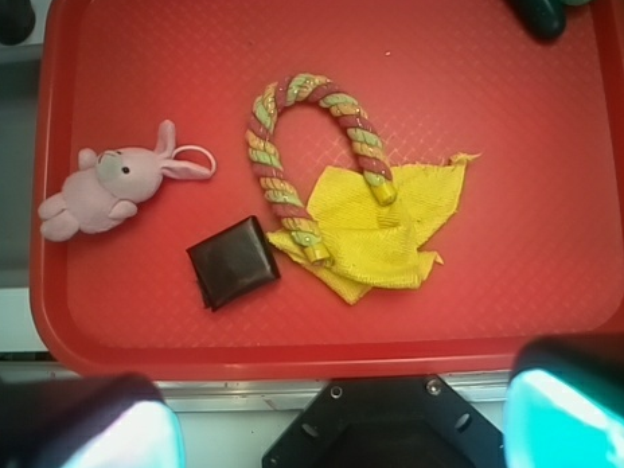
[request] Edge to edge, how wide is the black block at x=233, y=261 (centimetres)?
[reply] 5.0 cm
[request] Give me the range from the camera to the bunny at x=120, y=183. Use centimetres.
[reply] 27.4 cm
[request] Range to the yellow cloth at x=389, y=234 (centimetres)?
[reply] 26.8 cm
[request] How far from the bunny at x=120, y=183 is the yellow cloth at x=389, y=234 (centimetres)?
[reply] 17.0 cm
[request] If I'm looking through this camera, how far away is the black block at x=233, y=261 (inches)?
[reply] 10.8 in
